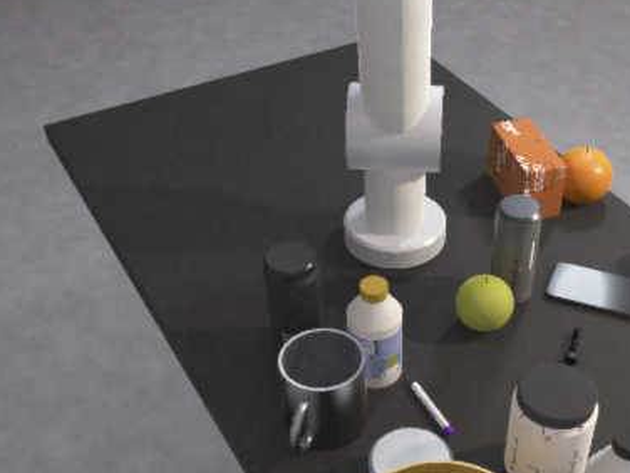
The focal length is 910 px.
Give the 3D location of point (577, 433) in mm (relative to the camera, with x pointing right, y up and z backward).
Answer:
(243, -182, -819)

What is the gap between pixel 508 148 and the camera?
1.230 meters

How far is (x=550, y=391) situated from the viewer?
836mm

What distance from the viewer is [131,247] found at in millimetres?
1230

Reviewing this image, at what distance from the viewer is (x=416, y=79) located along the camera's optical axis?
998mm

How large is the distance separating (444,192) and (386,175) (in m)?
0.209

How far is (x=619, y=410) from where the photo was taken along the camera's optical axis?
96.0cm

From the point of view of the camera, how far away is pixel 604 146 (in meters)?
2.717

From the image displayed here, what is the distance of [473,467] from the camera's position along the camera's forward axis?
0.798 m

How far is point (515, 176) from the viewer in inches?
48.14

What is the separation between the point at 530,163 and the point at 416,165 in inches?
7.85

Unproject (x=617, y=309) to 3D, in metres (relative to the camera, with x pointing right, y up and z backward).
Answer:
(0.366, -0.087, -1.074)

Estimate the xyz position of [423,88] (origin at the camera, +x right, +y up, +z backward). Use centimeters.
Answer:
(12.1, 16.5, -102.1)

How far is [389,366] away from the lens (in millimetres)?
991
